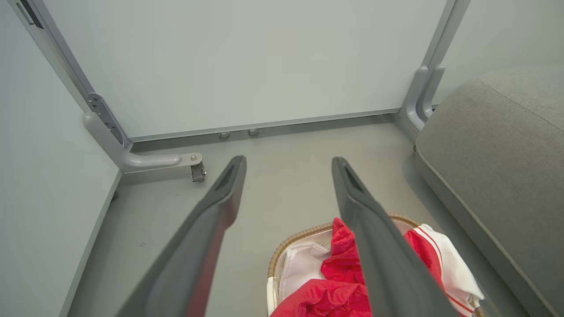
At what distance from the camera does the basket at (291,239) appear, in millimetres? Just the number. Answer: 392
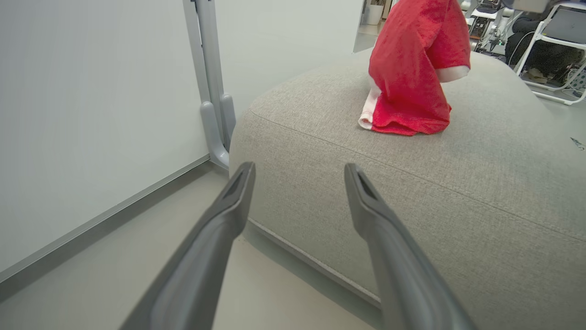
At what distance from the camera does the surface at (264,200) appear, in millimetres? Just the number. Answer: 407
